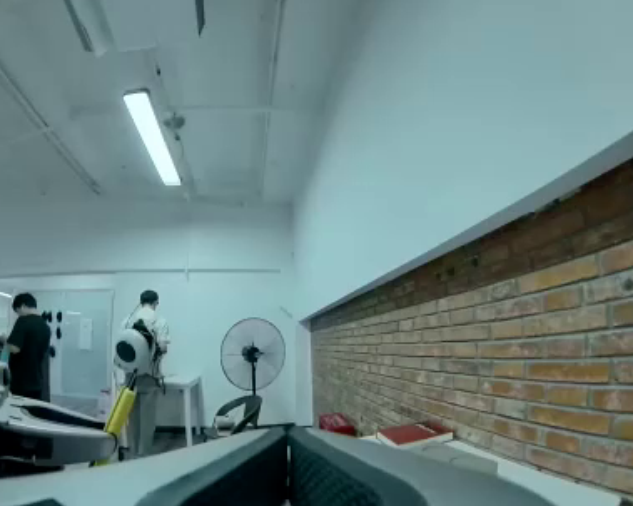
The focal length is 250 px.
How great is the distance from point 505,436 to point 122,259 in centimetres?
390.2

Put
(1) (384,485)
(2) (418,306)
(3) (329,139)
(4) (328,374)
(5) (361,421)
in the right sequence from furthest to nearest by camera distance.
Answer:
(4) (328,374) → (3) (329,139) → (5) (361,421) → (2) (418,306) → (1) (384,485)

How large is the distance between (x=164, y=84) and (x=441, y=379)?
269.1 centimetres

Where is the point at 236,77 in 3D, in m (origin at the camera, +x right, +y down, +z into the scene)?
(-0.610, -1.435, 1.819)

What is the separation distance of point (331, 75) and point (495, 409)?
2.343 m

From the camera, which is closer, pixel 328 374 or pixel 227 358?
pixel 328 374

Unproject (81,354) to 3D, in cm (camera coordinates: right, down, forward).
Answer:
(-310.7, 123.8, 233.8)

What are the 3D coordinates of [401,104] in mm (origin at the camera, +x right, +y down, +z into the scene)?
(359, -629, 995)

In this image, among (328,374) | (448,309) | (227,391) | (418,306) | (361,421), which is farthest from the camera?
(227,391)

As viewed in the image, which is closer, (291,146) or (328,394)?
(328,394)

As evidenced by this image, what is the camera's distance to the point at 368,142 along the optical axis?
1.299 m

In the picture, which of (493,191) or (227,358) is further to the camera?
(227,358)

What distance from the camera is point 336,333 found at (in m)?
2.039

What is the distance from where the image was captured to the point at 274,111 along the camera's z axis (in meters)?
2.104

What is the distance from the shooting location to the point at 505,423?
540 mm

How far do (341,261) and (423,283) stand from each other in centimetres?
66.5

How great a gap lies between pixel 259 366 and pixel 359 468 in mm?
2631

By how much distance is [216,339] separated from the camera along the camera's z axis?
2.717 m

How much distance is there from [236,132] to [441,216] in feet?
7.414

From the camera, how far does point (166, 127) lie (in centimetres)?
185.8

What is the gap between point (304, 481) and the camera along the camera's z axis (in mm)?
79

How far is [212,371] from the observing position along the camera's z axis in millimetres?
2569

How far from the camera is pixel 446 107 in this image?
2.412ft
